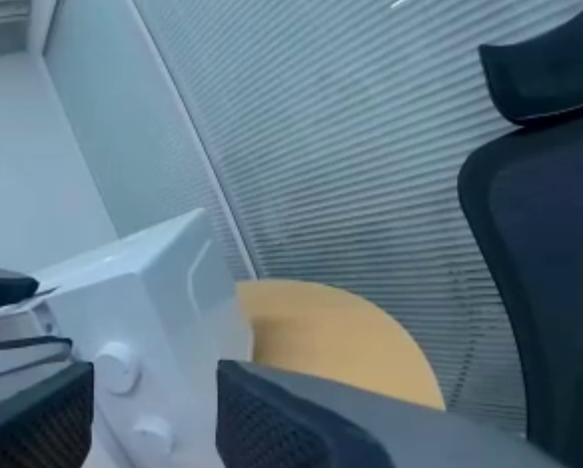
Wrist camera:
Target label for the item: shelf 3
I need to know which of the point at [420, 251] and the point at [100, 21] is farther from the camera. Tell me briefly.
I'd go with the point at [100, 21].
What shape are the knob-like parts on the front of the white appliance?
They are round.
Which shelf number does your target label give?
Shelf 3
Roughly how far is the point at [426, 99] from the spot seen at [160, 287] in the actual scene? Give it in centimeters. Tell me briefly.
That's roughly 64.9 centimeters.
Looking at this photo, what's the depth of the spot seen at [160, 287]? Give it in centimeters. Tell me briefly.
About 21.1 centimeters.
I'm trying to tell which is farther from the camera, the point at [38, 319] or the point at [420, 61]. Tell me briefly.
The point at [420, 61] is further away.
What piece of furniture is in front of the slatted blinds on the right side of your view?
A dark office chair is in front of the blinds on the right.
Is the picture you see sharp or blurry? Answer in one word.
Blurry
